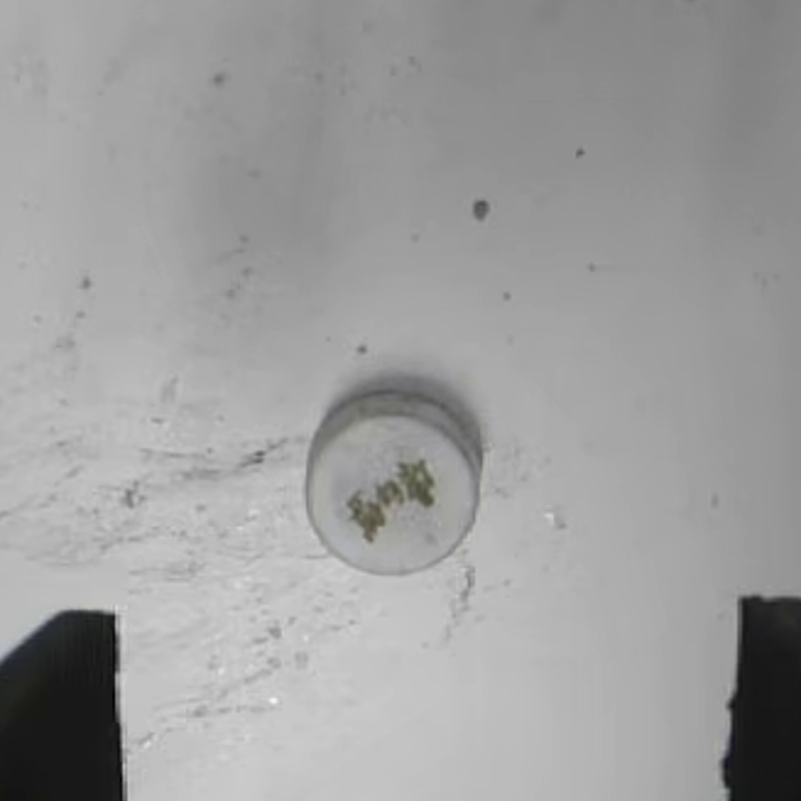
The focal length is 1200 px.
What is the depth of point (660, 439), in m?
0.206
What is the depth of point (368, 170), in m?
0.192
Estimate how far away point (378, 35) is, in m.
0.186
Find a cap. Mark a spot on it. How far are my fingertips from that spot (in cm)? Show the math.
Where the fingertips would meet: at (435, 693), depth ≈ 12.1 cm
Cap: at (390, 478), depth ≈ 19.7 cm
Ahead = object depth - fingertip depth = 19.7 - 12.1 = 7.6 cm
Right of the fingertips ≈ -0.8 cm
Down from the fingertips ≈ -1.9 cm
Distance = sqrt(ahead^2 + right^2 + down^2) = sqrt(7.6^2 + (-0.8)^2 + (-1.9)^2) = 7.9 cm
